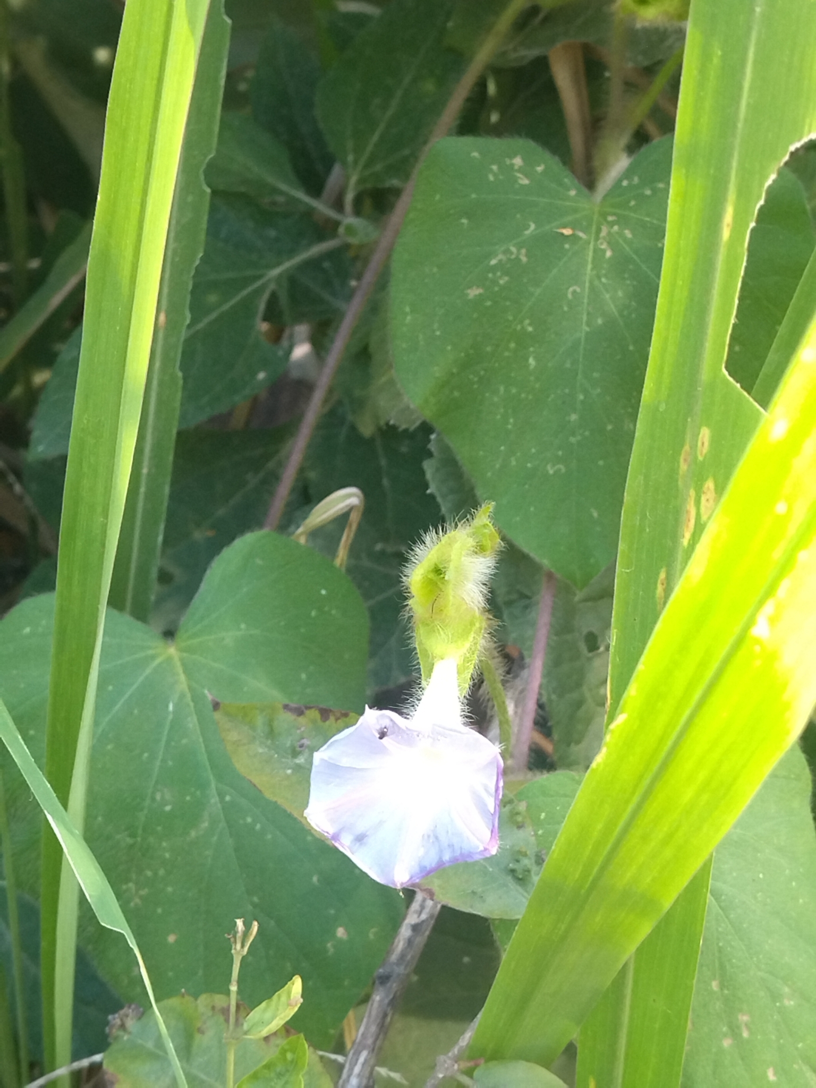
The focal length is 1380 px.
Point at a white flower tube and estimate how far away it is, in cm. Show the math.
Pixel: (409, 787)
Edges: (340, 848), (474, 730)
Apparent span = sqrt((474 - 340)^2 + (848 - 730)^2) = 179 px
Physical span: about 2.8 cm
Depth = focal length * physical span / apparent span = 1380 * 2.8 / 179 = 21.6 cm
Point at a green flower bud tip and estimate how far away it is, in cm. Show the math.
Pixel: (452, 592)
Edges: (426, 681), (481, 507)
Apparent span = sqrt((481 - 426)^2 + (681 - 507)^2) = 182 px
Physical span: about 3.2 cm
Depth = focal length * physical span / apparent span = 1380 * 3.2 / 182 = 24.3 cm
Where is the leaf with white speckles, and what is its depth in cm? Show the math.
Pixel: (531, 334)
Edges: (511, 142), (563, 576)
Apparent span = sqrt((563 - 511)^2 + (576 - 142)^2) = 437 px
Physical span: about 9.4 cm
Depth = focal length * physical span / apparent span = 1380 * 9.4 / 437 = 29.7 cm
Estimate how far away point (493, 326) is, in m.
0.297
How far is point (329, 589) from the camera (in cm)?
29.5
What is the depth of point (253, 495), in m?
0.416
